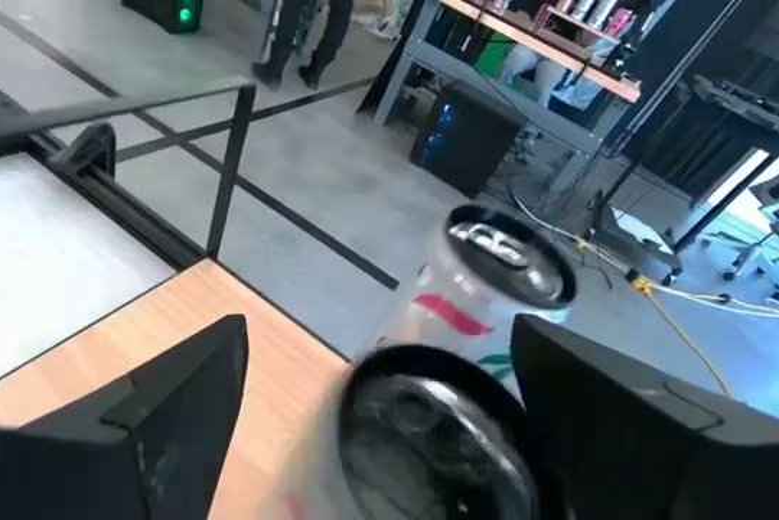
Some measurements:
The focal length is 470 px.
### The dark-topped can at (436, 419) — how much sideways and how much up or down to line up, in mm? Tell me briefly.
The move is 14 mm right and 22 mm down.

